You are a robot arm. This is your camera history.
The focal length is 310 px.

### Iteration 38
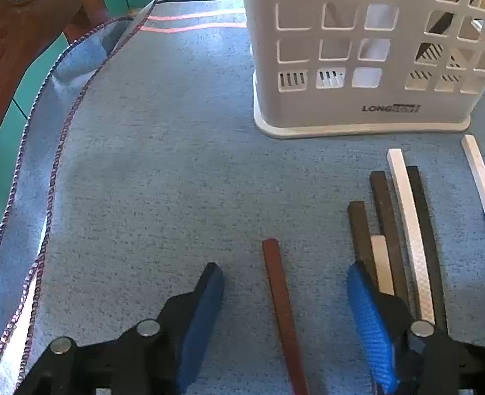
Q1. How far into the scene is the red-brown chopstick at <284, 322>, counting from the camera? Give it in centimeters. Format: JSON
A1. {"estimate_cm": 11.2}

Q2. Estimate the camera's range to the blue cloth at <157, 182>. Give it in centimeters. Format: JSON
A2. {"estimate_cm": 14.6}

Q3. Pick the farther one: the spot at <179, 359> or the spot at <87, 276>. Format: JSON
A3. {"estimate": "spot at <87, 276>"}


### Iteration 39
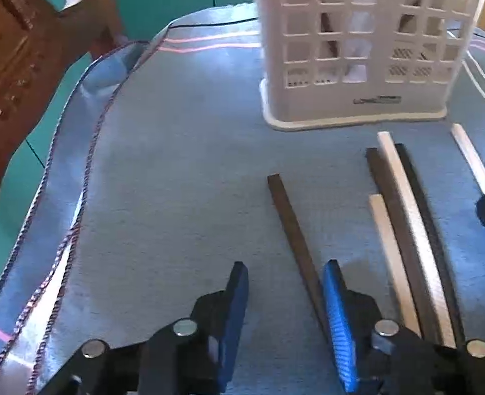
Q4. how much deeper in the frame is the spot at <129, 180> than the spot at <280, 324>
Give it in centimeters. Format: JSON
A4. {"estimate_cm": 4.5}

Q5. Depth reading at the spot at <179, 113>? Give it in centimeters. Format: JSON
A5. {"estimate_cm": 19.7}


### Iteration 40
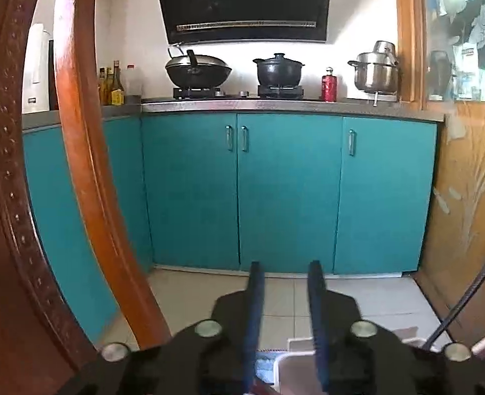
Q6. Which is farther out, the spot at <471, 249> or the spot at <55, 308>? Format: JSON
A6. {"estimate": "spot at <471, 249>"}

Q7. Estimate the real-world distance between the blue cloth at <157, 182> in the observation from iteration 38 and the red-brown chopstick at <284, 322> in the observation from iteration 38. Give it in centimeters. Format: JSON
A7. {"estimate_cm": 8.7}

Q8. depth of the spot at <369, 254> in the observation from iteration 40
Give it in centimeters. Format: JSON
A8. {"estimate_cm": 128.0}


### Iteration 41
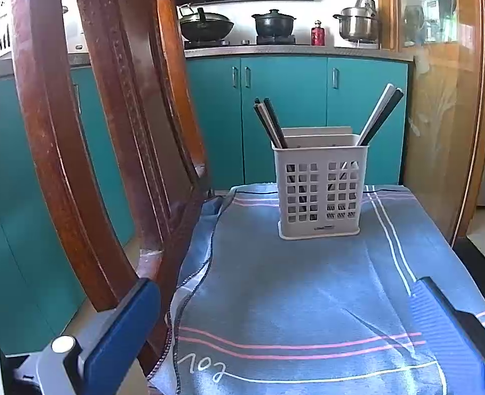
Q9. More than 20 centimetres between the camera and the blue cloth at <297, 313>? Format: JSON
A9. {"estimate": true}

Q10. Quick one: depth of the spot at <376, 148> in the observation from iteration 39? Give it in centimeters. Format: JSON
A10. {"estimate_cm": 16.4}

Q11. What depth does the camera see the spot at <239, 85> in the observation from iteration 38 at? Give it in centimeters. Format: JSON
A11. {"estimate_cm": 17.7}

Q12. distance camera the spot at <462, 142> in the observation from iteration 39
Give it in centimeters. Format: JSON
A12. {"estimate_cm": 16.0}

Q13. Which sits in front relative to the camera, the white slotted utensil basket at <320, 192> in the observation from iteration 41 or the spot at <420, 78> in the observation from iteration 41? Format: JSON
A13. {"estimate": "white slotted utensil basket at <320, 192> in the observation from iteration 41"}

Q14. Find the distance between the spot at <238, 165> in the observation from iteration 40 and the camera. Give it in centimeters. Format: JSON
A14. {"estimate_cm": 123.4}

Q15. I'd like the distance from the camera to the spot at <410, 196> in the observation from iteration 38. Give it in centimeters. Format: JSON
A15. {"estimate_cm": 12.6}

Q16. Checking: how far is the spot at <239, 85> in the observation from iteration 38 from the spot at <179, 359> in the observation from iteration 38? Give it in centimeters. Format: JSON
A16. {"estimate_cm": 15.2}

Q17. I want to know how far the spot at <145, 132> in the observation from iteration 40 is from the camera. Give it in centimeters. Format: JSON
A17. {"estimate_cm": 124.1}

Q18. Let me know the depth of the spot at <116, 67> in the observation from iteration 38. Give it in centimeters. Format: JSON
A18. {"estimate_cm": 17.6}

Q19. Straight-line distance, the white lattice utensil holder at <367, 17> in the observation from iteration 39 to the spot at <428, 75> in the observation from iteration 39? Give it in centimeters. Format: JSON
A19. {"estimate_cm": 6.1}

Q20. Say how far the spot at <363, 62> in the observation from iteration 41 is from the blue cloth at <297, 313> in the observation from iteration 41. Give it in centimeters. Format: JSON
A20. {"estimate_cm": 134.5}

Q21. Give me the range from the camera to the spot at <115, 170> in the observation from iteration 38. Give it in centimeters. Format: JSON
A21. {"estimate_cm": 14.7}

